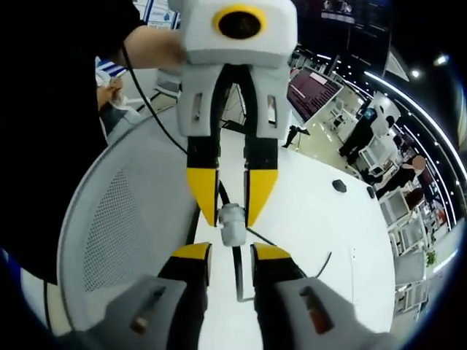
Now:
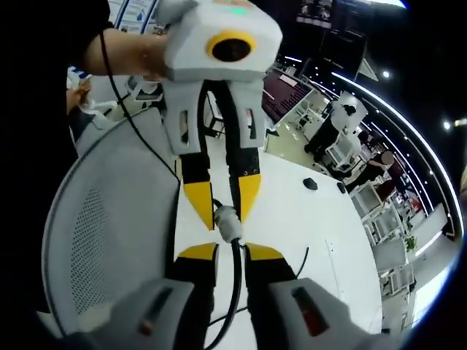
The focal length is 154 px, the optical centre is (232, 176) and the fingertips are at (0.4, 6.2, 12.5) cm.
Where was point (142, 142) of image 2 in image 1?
[168, 136]
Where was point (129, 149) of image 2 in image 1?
[154, 141]
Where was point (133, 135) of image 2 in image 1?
[159, 128]
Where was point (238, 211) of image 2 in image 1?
[246, 208]
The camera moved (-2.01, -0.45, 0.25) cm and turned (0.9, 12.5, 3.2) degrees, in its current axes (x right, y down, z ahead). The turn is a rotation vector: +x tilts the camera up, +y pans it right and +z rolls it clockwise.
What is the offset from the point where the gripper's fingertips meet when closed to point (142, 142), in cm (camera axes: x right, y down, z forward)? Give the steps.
Same point in image 1: (168, 136)
Lens distortion: too large to triangulate
Estimated depth ≈ 23.2 cm
Right of the camera ≈ -15.8 cm
Down from the camera ≈ -6.0 cm
Offset = (right, down, depth) - fingertips = (-15.8, -6.0, 23.2) - (0.4, 6.2, 12.5) = (-16.2, -12.2, 10.7) cm
Between the fingers? no
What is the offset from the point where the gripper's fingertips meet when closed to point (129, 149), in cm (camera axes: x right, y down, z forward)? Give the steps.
Same point in image 1: (154, 141)
Lens distortion: too large to triangulate
Estimated depth ≈ 19.9 cm
Right of the camera ≈ -16.1 cm
Down from the camera ≈ -4.3 cm
Offset = (right, down, depth) - fingertips = (-16.1, -4.3, 19.9) - (0.4, 6.2, 12.5) = (-16.5, -10.5, 7.4) cm
Between the fingers? no
